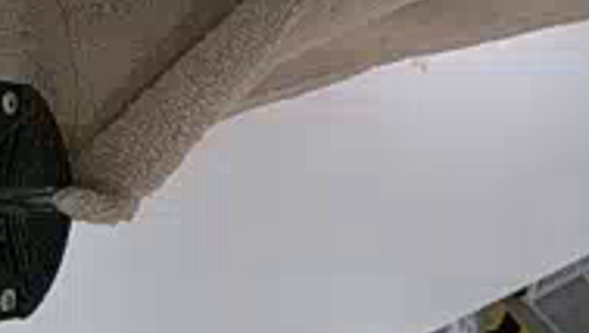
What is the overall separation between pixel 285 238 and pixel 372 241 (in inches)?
2.89

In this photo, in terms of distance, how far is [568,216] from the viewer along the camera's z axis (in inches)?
22.52

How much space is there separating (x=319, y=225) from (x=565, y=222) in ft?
0.842

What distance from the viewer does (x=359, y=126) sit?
0.401 metres

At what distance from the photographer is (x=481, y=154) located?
47.0 cm

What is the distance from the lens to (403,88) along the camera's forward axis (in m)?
0.401

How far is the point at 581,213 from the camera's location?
57.9cm

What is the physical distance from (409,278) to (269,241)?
147 millimetres

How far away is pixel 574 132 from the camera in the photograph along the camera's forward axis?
1.664 ft

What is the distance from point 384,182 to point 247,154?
0.108 meters

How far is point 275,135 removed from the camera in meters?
0.376

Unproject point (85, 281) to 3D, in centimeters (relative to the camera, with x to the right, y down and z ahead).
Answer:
(-11.6, 6.4, 37.4)

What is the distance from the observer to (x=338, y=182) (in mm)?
422

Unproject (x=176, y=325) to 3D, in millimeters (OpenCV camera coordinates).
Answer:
(-75, 102, 429)

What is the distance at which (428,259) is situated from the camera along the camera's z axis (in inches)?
20.30

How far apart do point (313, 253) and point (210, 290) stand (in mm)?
73

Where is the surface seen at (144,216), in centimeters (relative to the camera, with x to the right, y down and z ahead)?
(-8.1, 2.7, 36.8)
